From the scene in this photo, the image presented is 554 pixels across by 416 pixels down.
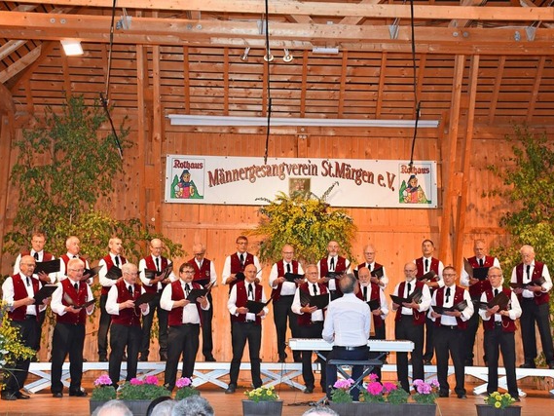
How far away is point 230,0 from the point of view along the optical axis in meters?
9.06

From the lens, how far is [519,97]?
41.2 ft

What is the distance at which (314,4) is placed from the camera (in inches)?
369

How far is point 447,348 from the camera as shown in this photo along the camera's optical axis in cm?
873

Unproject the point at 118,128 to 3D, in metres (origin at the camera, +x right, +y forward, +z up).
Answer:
(-2.63, 12.56, 1.32)

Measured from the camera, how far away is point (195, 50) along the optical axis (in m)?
11.9

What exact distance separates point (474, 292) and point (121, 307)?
473 cm

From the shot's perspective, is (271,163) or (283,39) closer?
(283,39)

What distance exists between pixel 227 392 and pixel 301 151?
4.94 m

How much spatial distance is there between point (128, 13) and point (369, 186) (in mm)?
4757

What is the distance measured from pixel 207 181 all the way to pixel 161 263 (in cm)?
263

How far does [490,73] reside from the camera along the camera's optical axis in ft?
40.2

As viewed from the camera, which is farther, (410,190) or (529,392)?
(410,190)

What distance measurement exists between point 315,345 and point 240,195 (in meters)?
5.21

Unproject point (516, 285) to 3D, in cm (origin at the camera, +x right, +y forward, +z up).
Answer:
(303, 955, -98)

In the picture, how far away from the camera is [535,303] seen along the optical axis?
32.2ft

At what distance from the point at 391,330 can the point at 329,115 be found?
3735 millimetres

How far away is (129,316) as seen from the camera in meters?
8.39

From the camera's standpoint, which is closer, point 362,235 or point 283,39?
point 283,39

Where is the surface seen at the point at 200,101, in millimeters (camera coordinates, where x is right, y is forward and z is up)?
(-1285, 12645, 1773)

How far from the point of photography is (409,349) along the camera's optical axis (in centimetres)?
738
